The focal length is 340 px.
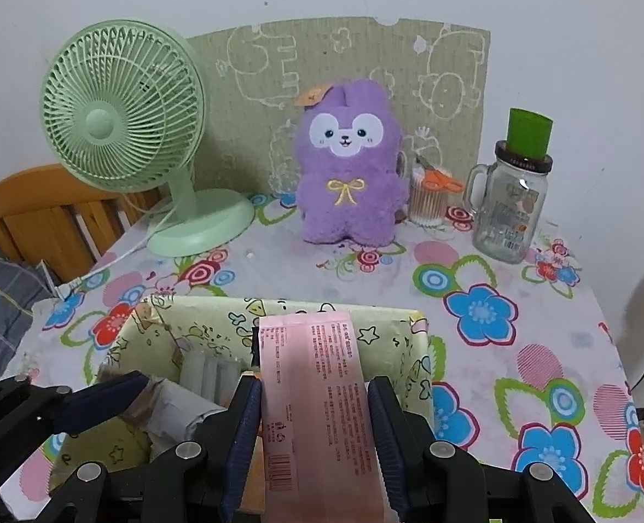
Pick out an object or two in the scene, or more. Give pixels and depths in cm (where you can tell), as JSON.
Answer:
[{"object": "desk", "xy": [509, 342], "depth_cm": 28.8}, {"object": "flat pink pack", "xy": [317, 402], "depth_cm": 11.1}, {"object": "clear glass jar", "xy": [511, 205]}, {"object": "fuzzy purple plush", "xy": [350, 173], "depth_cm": 38.7}]

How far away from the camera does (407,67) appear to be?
0.399 metres

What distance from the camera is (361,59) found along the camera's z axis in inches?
15.96

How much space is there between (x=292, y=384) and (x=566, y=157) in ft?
1.749

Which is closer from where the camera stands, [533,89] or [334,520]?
[334,520]

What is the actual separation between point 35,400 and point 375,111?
43.4cm

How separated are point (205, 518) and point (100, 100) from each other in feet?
1.189

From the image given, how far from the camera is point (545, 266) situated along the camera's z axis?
38.0 cm

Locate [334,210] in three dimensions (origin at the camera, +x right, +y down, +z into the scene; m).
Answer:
(0.015, -0.060, 0.399)

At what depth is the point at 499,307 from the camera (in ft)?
1.074

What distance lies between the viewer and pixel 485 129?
42.5 centimetres

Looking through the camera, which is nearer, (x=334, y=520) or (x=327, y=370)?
(x=334, y=520)

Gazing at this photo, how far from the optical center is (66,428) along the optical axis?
101mm

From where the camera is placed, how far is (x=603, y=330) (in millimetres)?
286

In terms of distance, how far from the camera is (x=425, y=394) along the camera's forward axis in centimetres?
15.3

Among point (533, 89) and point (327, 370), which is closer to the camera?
point (327, 370)

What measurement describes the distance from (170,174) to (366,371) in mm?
309

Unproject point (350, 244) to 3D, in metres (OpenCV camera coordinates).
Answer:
(0.037, -0.022, 0.427)
